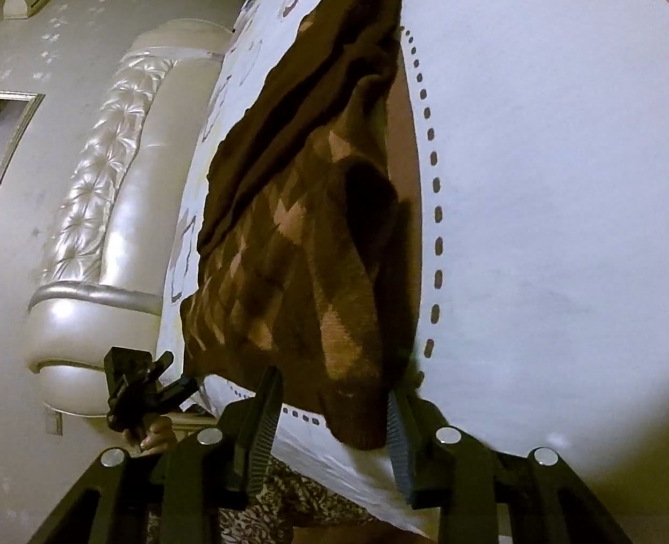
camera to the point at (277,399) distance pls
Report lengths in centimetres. 10.5 cm
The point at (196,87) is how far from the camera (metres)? 1.256 m
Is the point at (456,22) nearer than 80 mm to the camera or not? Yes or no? no
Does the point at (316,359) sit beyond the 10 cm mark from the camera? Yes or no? yes
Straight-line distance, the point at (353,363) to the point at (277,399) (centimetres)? 2.9 cm
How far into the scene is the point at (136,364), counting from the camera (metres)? 0.428 m
